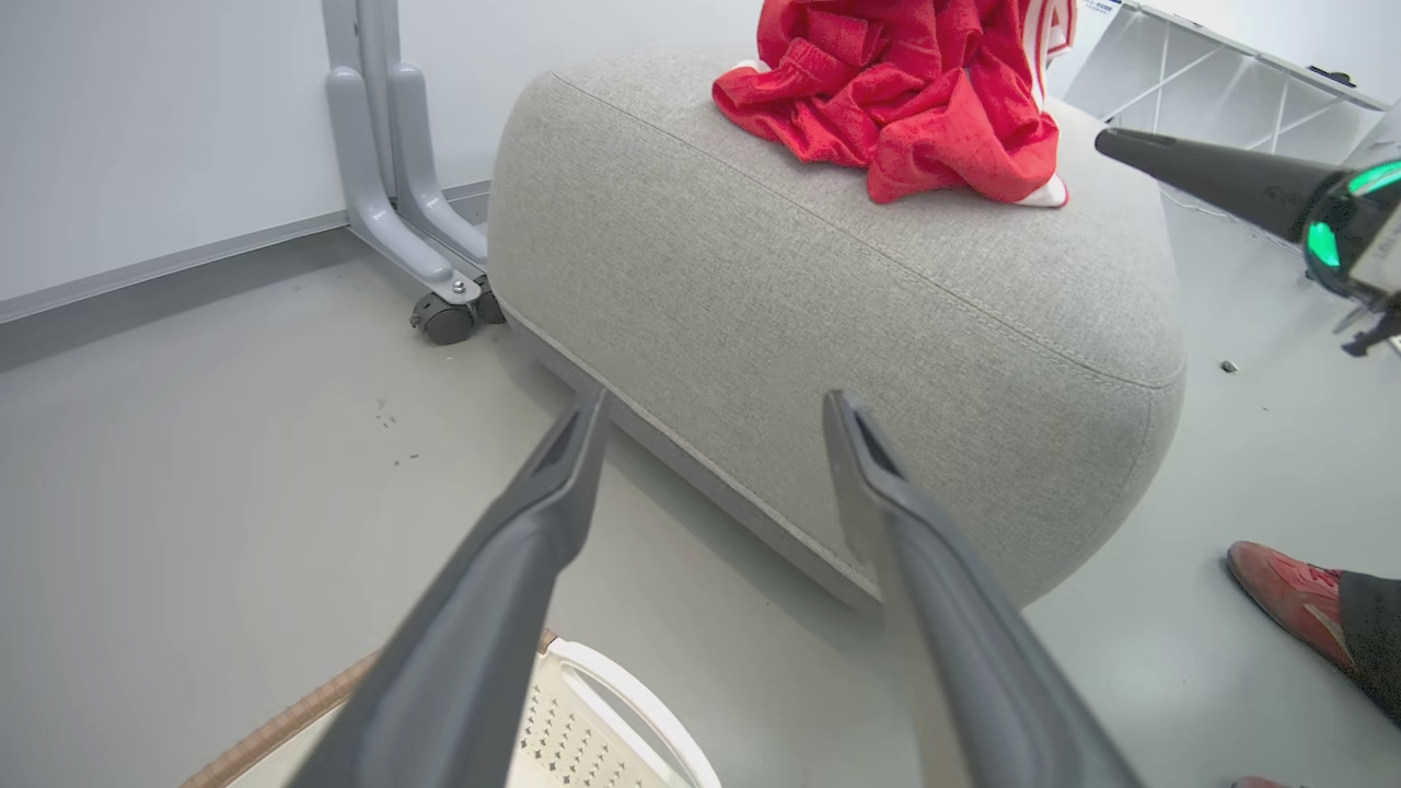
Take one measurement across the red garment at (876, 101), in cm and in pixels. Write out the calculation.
Real span ≈ 21.0 cm
Opposite edges: (715, 101), (1043, 101)
Span in the image = 1043 - 715 = 328 px
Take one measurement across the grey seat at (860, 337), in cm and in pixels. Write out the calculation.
Real span ≈ 51.5 cm
Opposite edges: (492, 277), (1181, 391)
Span in the image = √((1181 - 492)² + (391 - 277)²) = 698 px
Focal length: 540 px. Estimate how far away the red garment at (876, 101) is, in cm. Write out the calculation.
Distance from the camera = focal length · real span / span in the image = 540 · 21.0 / 328 = 34.6 cm
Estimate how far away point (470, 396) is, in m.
0.560
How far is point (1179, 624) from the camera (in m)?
0.590
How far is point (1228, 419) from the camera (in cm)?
97.8
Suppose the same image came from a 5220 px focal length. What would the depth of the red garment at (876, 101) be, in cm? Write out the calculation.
Distance from the camera = focal length · real span / span in the image = 5220 · 21.0 / 328 = 334.2 cm
